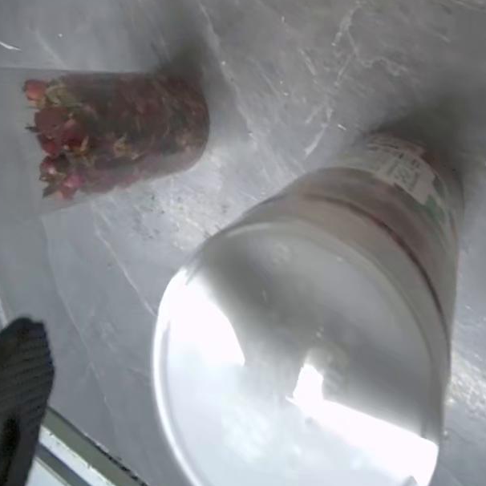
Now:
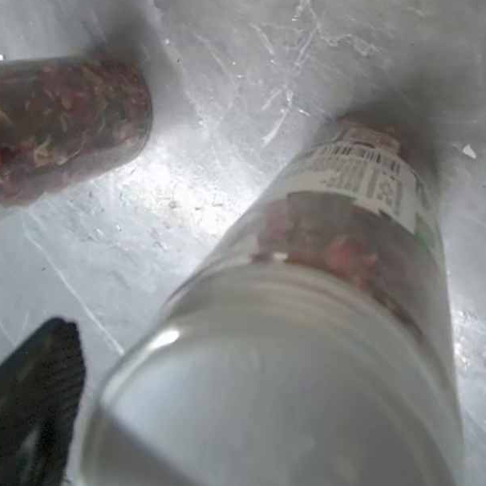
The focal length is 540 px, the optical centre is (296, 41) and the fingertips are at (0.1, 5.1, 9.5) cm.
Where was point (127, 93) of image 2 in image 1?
[188, 106]
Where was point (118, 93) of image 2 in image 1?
[181, 105]
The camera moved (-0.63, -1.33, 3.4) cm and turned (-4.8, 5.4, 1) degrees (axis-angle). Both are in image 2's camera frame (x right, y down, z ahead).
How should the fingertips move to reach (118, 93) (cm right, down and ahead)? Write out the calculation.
Match in image 1: (181, 105)
Lens distortion: small, but non-square pixels can throw off triangulation
Depth ≈ 24.3 cm
Right of the camera ≈ -8.1 cm
Down from the camera ≈ 2.2 cm
From the fingertips = (right, down, depth) - fingertips = (-8.1, 2.2, 24.3) - (0.1, 5.1, 9.5) = (-8.2, -2.9, 14.8) cm
Would closing now pinch that exact spot? no
